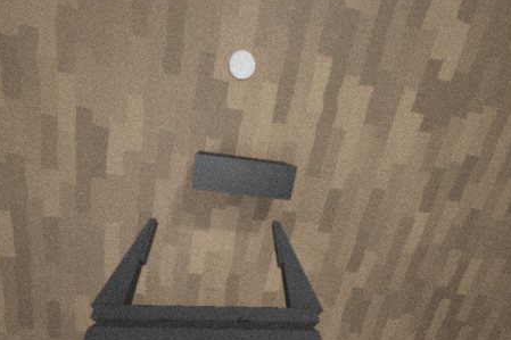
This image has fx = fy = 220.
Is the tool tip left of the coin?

yes

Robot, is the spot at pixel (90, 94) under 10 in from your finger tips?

yes

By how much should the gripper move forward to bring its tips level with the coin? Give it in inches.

5.0

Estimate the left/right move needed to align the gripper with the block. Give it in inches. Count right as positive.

+0.8

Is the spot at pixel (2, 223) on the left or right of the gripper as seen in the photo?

left

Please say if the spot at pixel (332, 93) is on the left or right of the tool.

right

